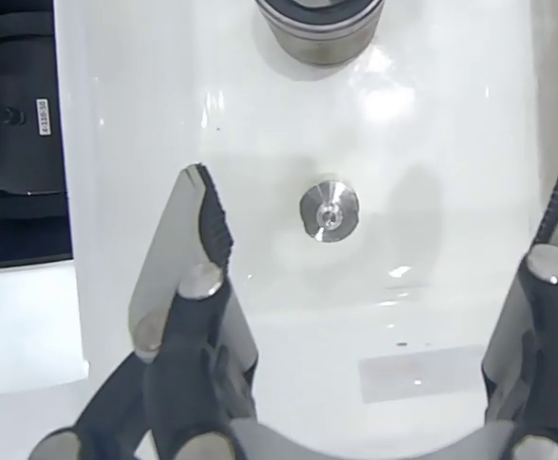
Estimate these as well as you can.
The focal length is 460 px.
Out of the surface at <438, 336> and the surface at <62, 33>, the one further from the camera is the surface at <438, 336>.
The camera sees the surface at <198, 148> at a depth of 9 inches.
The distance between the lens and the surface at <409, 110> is 8 inches.
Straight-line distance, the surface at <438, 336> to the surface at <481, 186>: 3 inches.
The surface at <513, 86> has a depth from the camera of 8 inches.
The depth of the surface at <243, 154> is 9 inches.
